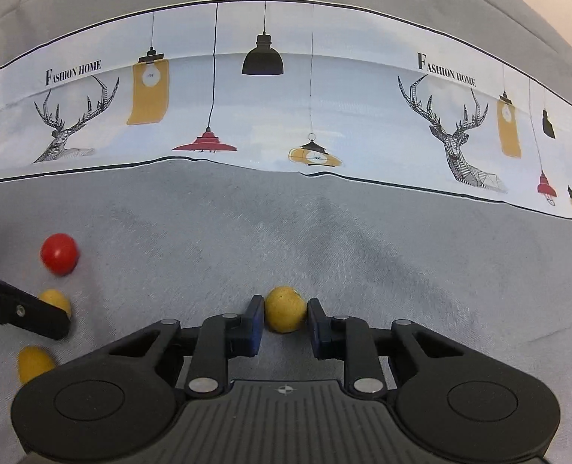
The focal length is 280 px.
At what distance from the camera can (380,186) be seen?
0.282m

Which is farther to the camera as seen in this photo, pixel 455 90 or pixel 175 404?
pixel 455 90

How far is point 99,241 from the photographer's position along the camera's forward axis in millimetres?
182

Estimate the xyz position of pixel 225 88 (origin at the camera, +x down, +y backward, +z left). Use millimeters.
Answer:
(-199, -346, 83)

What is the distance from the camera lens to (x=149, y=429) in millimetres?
38

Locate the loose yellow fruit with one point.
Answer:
(35, 363)

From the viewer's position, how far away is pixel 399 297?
0.170 m

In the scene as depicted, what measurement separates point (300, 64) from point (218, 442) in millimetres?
403

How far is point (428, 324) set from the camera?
15.4cm

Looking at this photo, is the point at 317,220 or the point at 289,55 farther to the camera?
the point at 289,55

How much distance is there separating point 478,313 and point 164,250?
23.0 cm

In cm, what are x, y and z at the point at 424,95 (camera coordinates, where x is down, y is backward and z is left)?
(-21.2, -35.6, -21.2)

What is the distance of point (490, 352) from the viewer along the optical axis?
136 millimetres

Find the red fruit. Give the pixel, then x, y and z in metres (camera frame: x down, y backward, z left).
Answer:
(60,254), at (0.015, -0.149, 0.158)

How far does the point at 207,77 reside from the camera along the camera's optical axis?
1.107 ft

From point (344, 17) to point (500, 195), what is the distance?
34.6cm

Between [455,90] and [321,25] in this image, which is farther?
[455,90]

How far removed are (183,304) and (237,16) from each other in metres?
0.373

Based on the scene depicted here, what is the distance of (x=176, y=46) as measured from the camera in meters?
0.313
